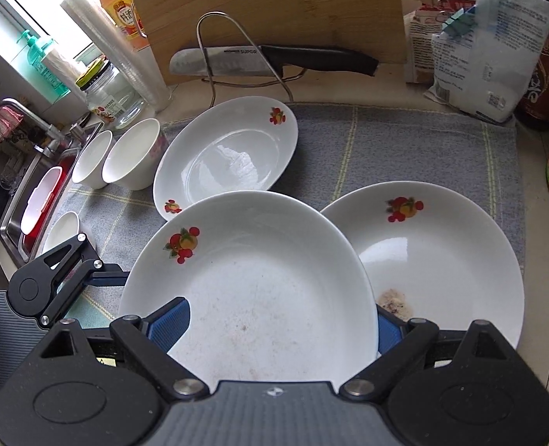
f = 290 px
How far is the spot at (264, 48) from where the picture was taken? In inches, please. ~11.1 inches
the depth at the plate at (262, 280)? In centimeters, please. ~16.2 centimeters
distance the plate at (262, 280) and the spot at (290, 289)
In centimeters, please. ~1.8 centimeters
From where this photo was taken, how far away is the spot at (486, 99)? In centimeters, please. ~20.5 centimeters
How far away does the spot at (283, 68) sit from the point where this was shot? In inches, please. ~12.2 inches
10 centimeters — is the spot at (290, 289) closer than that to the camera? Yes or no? No
